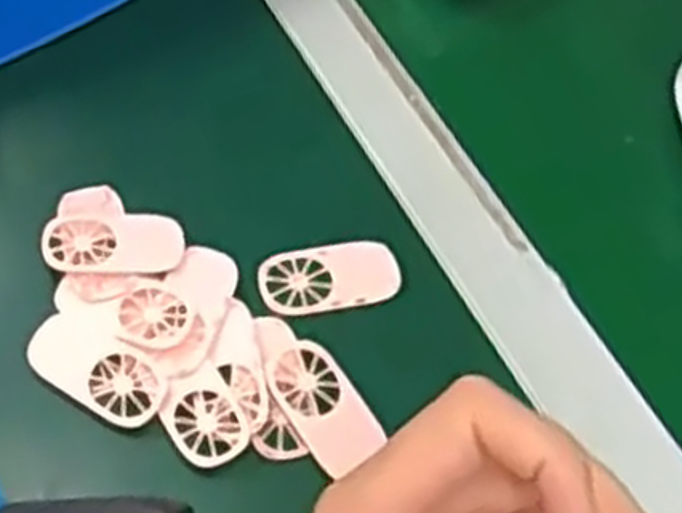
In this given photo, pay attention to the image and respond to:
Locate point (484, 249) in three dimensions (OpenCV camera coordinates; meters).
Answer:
(0.059, -0.004, 0.503)

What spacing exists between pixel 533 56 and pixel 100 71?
223 mm

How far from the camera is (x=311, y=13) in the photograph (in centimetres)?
56.1

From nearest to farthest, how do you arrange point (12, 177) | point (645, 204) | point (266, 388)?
point (266, 388)
point (12, 177)
point (645, 204)

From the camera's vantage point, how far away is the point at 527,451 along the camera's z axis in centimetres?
30.1

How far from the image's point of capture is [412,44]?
62.3 cm

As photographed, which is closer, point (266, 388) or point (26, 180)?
point (266, 388)

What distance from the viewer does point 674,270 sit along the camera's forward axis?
0.591m

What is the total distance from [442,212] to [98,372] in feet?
0.534

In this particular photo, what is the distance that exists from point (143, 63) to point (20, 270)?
0.117 metres

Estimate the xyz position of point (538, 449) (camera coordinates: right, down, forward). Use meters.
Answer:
(0.048, 0.047, 0.301)

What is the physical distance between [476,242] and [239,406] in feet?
0.413

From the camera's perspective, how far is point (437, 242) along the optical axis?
49.8cm

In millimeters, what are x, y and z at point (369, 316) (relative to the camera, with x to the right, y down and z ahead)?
(11, 24, 490)

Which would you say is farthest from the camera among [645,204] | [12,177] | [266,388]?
[645,204]

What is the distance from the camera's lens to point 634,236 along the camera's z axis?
591 mm

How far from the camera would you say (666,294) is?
1.951 ft

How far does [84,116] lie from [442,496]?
300 mm

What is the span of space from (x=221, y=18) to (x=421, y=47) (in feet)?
0.386

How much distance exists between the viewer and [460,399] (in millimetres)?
307

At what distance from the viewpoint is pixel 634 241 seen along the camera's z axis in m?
0.592

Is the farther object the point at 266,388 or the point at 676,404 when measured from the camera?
the point at 676,404
